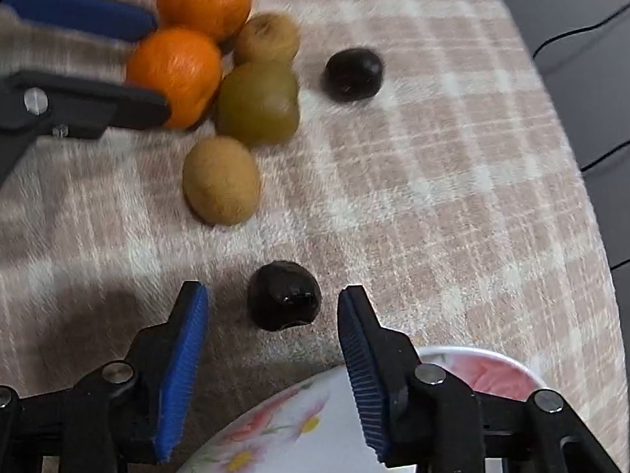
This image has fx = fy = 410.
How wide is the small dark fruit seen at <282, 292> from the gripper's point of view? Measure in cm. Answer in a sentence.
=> From the image, the width of the small dark fruit seen at <282, 292> is estimated at 2.5 centimeters.
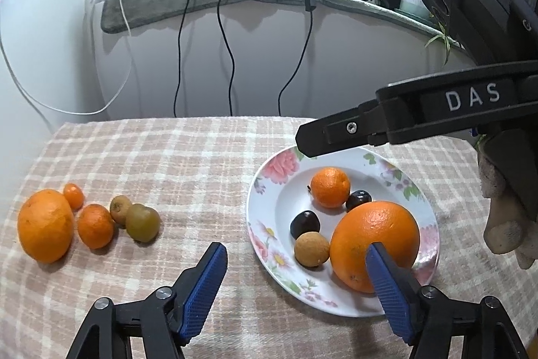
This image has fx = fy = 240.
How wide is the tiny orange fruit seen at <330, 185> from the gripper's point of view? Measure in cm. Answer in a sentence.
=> From the image, the width of the tiny orange fruit seen at <330, 185> is estimated at 3.7 centimeters.
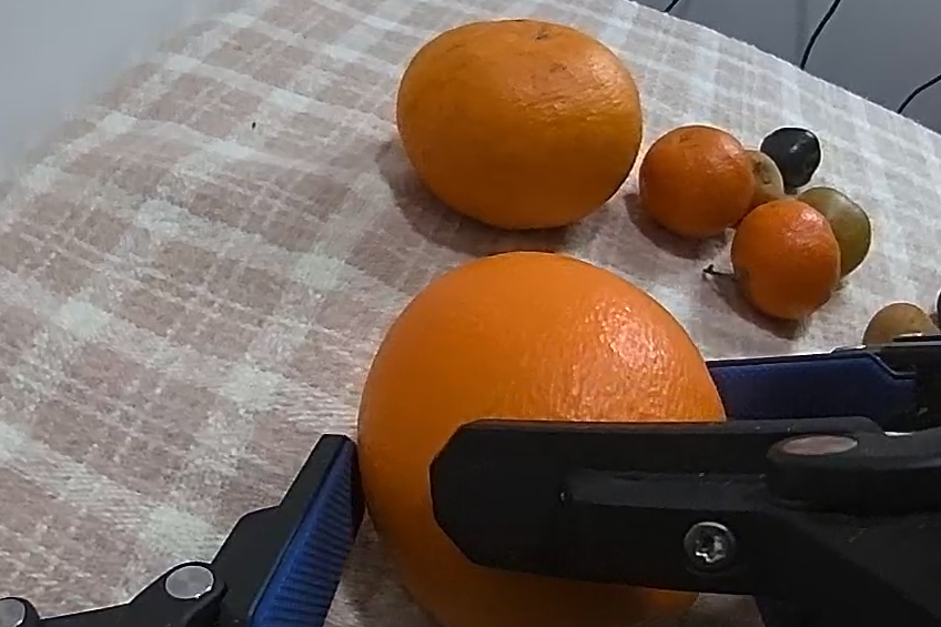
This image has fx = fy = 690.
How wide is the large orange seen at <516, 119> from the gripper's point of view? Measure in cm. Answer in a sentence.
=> From the image, the width of the large orange seen at <516, 119> is estimated at 7.1 centimeters.
